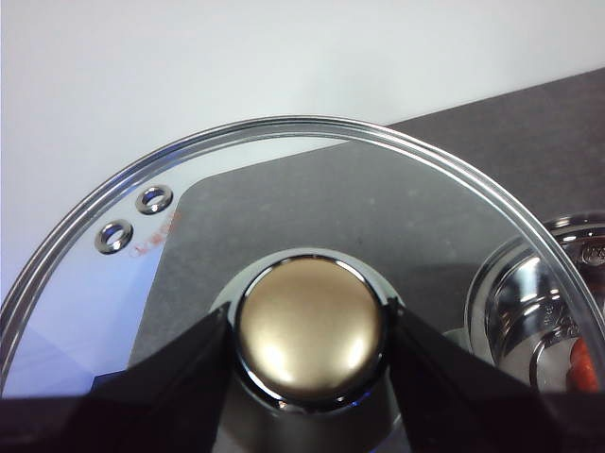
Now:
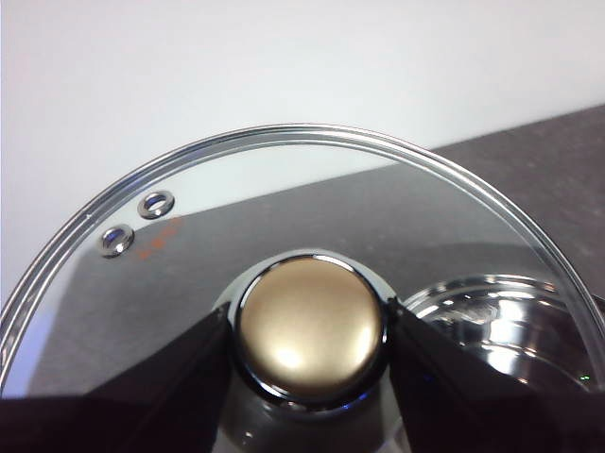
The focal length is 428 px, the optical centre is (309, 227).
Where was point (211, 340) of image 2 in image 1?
on the gripper
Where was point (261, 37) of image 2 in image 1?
out of view
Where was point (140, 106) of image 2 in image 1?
[237, 45]
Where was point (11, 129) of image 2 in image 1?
[123, 72]
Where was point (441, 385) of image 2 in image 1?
on the gripper
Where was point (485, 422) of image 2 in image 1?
on the gripper
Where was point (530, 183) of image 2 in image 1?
out of view
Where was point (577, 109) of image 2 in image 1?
out of view
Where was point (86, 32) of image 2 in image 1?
out of view
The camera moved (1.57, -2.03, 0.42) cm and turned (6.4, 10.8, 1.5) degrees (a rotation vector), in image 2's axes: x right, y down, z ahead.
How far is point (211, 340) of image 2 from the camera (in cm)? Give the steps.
In image 1: it moves with the camera, so can't triangulate
Depth: about 10.3 cm
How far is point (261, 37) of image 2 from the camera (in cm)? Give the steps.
In image 1: out of view, so can't triangulate
Depth: about 68.4 cm
